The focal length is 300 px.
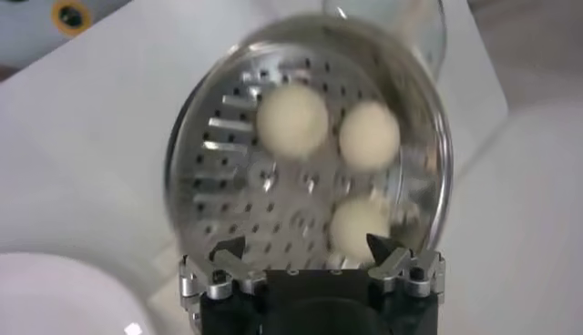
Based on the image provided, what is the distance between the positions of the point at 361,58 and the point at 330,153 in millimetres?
109

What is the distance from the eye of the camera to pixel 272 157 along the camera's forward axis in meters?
0.326

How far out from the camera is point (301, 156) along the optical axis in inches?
12.38

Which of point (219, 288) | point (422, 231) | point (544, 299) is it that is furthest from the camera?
point (544, 299)

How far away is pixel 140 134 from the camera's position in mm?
396

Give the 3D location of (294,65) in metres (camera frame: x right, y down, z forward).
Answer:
(0.001, -0.114, 0.320)

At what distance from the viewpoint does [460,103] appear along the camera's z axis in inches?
25.48

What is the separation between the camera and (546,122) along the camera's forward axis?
2.136ft

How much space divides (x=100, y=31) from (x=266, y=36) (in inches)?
9.66

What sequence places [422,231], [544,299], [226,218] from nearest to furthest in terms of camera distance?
[226,218] → [422,231] → [544,299]

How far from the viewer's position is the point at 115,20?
37.5 centimetres

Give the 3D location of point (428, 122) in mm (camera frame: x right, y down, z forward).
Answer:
(152, -57, 338)

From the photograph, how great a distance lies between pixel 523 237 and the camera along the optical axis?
0.496 meters

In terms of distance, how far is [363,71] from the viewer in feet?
1.119

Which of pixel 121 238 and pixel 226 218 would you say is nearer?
pixel 226 218

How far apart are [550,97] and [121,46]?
2.897 ft

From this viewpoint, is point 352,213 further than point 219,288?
Yes

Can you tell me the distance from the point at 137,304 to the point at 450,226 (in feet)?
1.839

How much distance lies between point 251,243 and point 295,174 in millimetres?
90

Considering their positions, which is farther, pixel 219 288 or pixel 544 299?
pixel 544 299

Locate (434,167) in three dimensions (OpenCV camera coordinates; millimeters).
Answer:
(165, -6, 350)

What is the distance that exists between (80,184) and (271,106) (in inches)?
10.63

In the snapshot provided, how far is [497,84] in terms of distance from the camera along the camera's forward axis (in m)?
0.696
